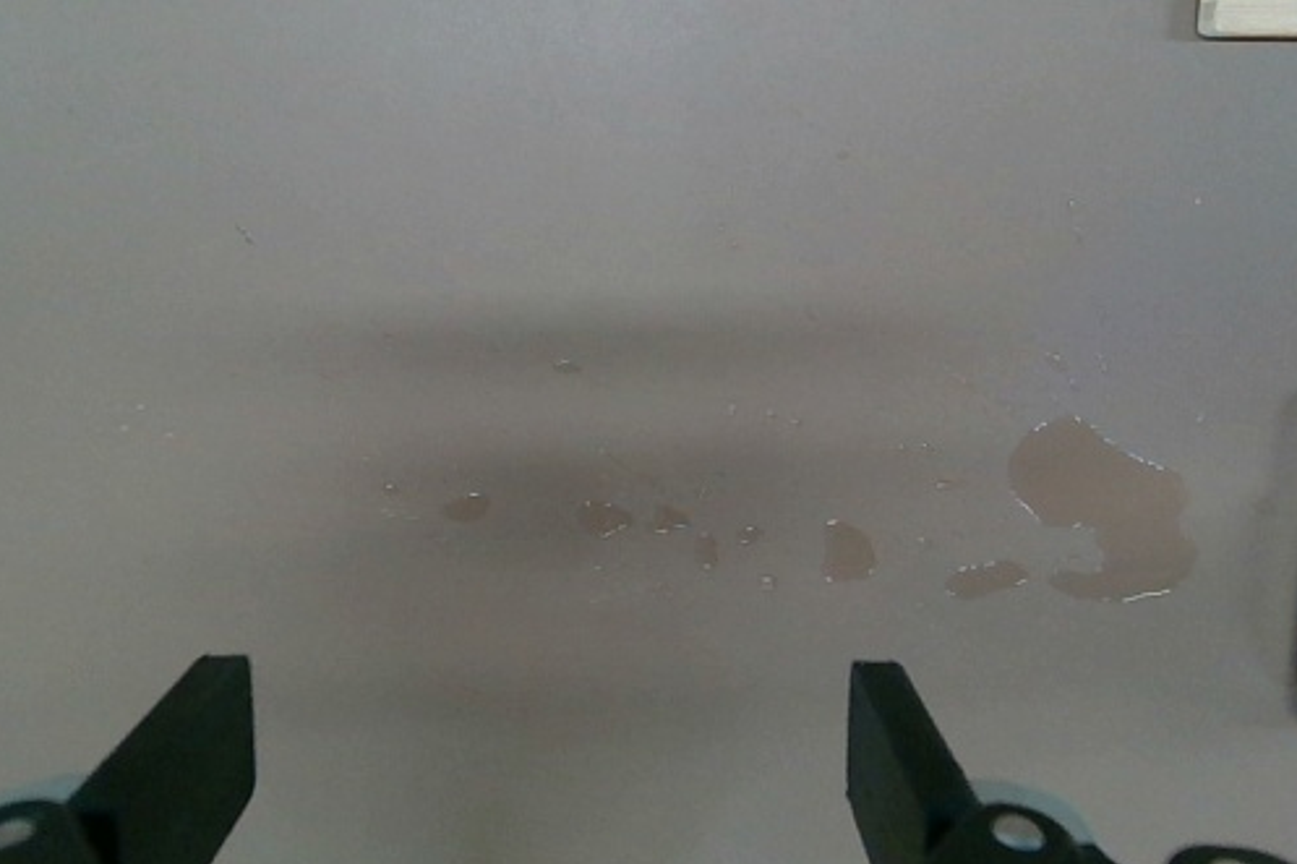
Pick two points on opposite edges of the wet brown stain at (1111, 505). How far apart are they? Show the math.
Actual span ≈ 6.8 cm
Edge pixels: (1063, 526), (1178, 477)
Span in pixels = √((1178 - 1063)² + (526 - 477)²) = 125 px
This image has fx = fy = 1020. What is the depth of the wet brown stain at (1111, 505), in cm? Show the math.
Distance from the camera = focal length × actual span / span in pixels = 1020 × 6.8 / 125 = 55.5 cm
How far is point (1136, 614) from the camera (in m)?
0.564
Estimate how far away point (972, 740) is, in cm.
57.8
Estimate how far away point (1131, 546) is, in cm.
55.6
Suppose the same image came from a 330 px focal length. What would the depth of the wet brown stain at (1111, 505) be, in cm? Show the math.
Distance from the camera = focal length × actual span / span in pixels = 330 × 6.8 / 125 = 18.0 cm
